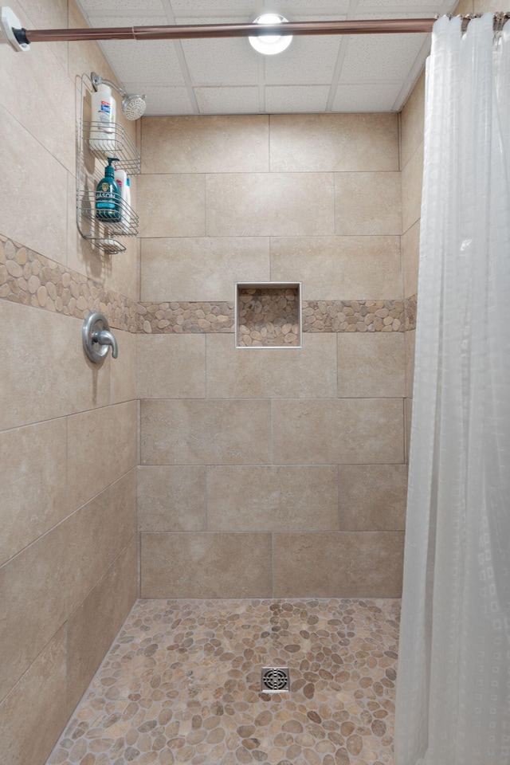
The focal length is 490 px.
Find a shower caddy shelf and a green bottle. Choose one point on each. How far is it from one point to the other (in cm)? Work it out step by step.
Shower caddy shelf: at (91, 181), depth ≈ 150.3 cm
Green bottle: at (108, 195), depth ≈ 145.2 cm
Difference across the image ≈ 9.4 cm
Depth difference = 150.3 - 145.2 = 5.1 cm
Straight-line distance = √(difference across the image² + depth difference²) = √(9.4² + 5.1²) = 10.7 cm
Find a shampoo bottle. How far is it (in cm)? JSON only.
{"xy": [103, 121], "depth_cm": 144.7}
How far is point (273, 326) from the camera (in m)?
2.024
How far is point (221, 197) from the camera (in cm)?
193.7
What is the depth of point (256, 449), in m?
1.937
